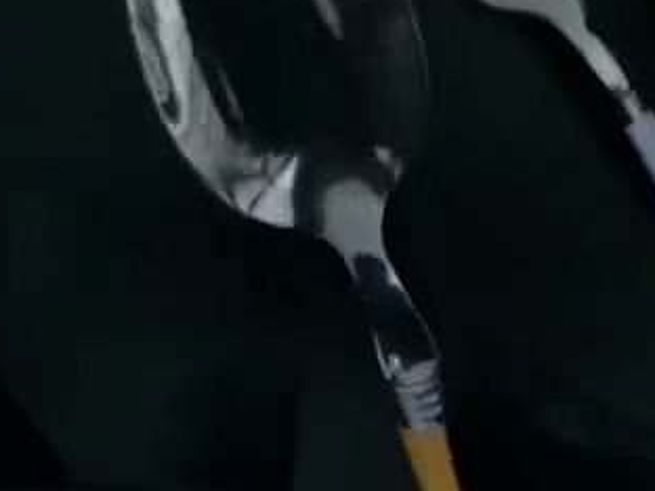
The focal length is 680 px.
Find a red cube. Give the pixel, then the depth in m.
This image doesn't seem to have a red cube in it.
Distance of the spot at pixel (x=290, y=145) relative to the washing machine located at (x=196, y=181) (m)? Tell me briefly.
I can't answer that: there isn't a washing machine in the photo.
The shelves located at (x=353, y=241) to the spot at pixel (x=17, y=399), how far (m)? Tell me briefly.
The camera can't see the shelves from here.
